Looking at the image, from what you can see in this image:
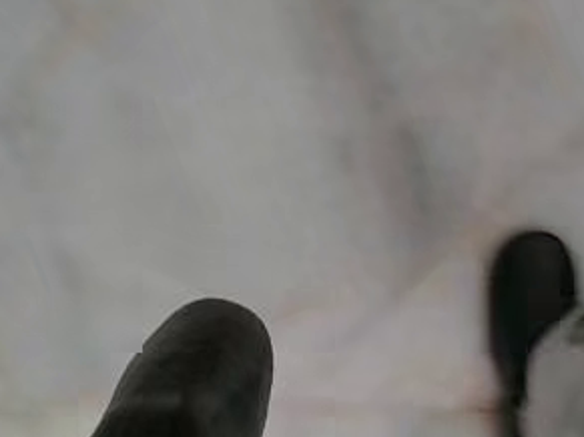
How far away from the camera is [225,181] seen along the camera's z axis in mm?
640

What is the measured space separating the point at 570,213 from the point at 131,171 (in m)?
0.339

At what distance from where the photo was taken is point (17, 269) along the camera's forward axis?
0.661 metres

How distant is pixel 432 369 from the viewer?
0.623 meters

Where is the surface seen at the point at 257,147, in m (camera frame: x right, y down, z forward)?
(-0.025, -0.053, 0.637)

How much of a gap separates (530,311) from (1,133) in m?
0.424

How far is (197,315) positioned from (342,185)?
0.532m

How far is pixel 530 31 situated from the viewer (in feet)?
2.013

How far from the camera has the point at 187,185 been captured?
64.4 centimetres

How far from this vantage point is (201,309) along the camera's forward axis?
0.104 m

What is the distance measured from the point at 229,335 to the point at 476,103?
0.552m

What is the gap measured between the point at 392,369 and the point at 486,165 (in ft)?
0.574

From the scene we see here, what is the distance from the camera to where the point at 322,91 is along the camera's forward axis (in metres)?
0.632

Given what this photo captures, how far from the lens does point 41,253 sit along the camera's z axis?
0.659m

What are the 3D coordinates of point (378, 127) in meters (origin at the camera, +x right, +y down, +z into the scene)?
(0.066, -0.069, 0.627)

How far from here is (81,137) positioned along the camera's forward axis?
0.655 meters

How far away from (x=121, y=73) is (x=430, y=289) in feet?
0.937

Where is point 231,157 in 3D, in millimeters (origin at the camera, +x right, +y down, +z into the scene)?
(-44, -45, 640)
